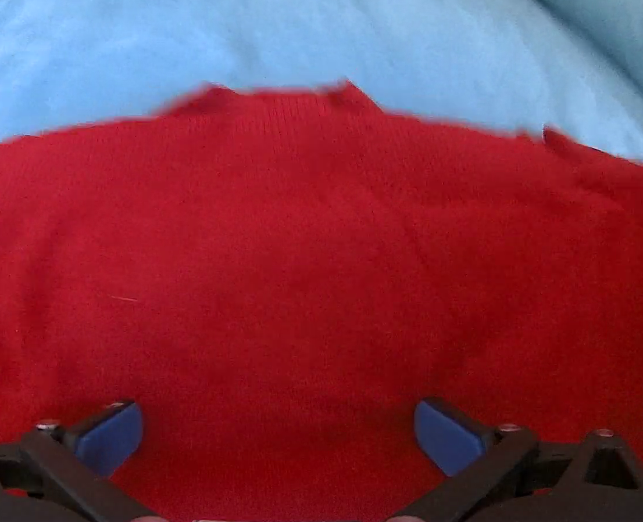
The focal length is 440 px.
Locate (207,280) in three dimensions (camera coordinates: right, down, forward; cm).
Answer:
(-4.2, 0.7, 15.6)

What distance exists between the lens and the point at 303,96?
0.24 m

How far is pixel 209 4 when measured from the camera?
1.041 feet

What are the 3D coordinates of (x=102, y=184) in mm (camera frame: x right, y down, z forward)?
(-98, -37, 177)

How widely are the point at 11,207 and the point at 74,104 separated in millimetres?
90

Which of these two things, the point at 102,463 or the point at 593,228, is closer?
the point at 102,463

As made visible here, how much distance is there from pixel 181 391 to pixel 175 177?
0.10m

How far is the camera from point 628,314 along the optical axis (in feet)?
0.61

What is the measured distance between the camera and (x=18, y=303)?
0.14m

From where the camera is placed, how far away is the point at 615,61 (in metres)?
0.45

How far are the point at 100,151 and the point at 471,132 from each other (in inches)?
7.96

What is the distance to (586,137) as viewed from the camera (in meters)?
0.30

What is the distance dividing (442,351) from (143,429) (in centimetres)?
11.4

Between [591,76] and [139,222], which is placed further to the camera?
[591,76]

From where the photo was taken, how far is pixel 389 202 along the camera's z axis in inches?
7.70

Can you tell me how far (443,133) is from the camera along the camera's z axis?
0.23 meters

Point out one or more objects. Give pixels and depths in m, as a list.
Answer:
- red knit garment [281, 251]: 0.168 m
- blue bed cover [222, 19]: 0.301 m

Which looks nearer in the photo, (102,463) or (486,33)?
(102,463)
